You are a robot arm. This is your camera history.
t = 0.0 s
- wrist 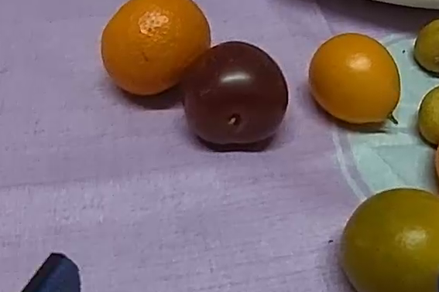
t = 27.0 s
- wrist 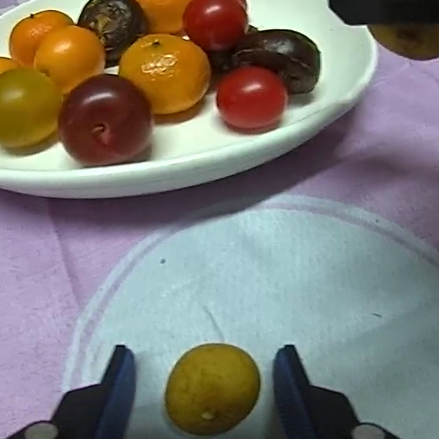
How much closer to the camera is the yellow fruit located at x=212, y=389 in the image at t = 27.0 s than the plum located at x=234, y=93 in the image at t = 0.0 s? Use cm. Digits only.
6.1
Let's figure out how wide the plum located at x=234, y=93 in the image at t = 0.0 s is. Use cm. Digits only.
3.8
